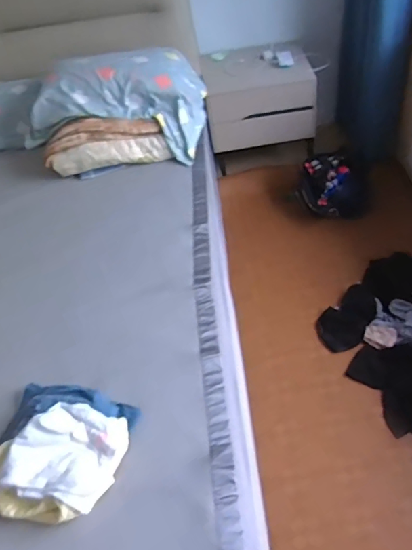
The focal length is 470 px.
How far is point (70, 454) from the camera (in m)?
0.95
